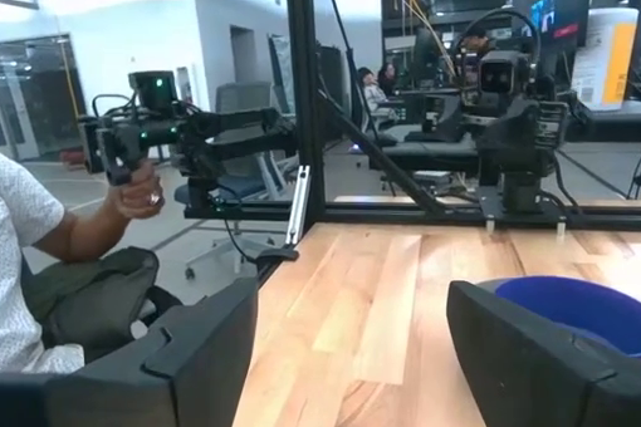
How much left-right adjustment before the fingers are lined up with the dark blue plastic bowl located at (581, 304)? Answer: To be in line with the dark blue plastic bowl, the fingertips should slide 22.0 cm right.
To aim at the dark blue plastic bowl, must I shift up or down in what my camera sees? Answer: Judging by the wrist camera, the tool tip reaches alignment with the dark blue plastic bowl by moving down.
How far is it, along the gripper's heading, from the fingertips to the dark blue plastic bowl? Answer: Counting only the direction the gripper points, the dark blue plastic bowl is ahead of the jaw tips by 21.9 cm.
